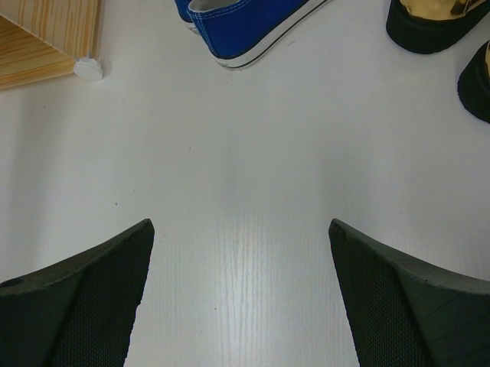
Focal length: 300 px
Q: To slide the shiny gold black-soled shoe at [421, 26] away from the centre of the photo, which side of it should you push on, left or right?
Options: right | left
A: left
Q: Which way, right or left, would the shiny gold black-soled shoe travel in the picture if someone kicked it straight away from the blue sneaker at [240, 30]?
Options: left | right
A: right
